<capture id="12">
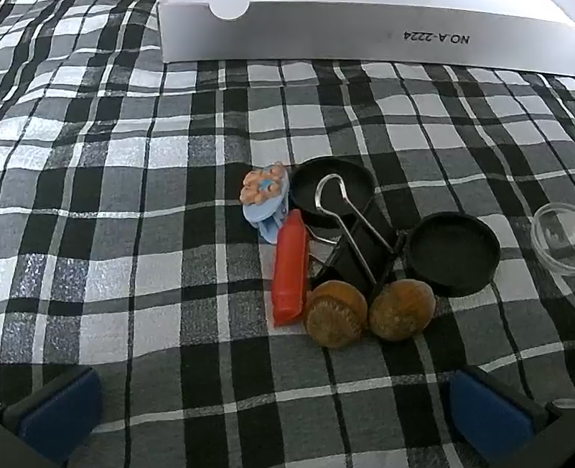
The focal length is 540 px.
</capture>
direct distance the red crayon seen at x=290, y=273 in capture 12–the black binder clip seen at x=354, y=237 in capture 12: 3.2 cm.
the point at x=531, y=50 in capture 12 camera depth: 27.0 cm.
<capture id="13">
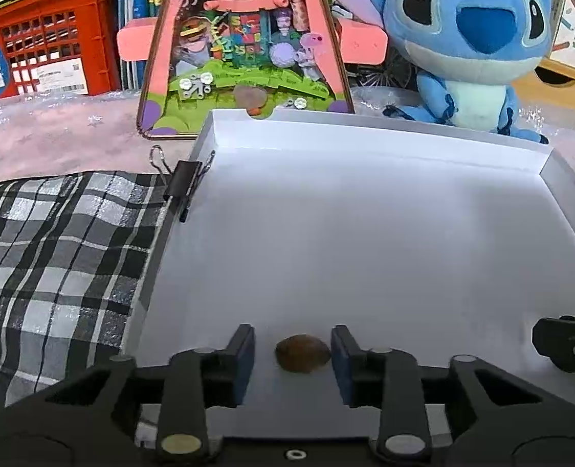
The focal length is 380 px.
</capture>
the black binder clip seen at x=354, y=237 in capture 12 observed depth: 18.8 cm.
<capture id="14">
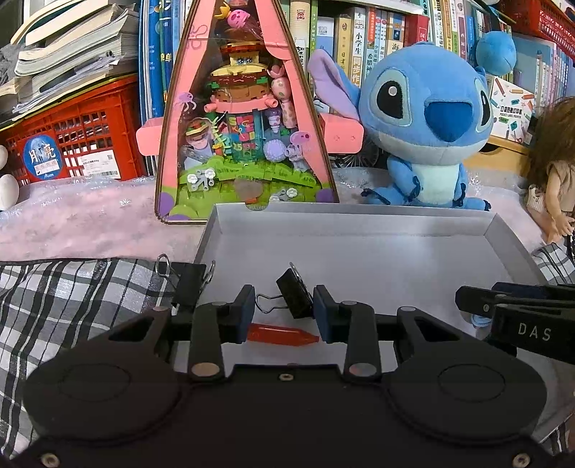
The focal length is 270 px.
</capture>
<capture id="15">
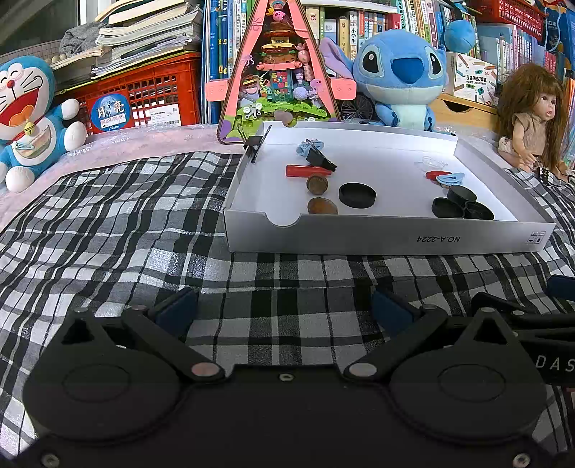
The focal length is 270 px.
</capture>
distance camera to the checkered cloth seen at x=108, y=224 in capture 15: 20.8 cm.
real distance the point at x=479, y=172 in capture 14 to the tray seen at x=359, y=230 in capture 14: 26.6 cm.
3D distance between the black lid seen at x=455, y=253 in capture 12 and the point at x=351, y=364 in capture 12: 5.8 cm.
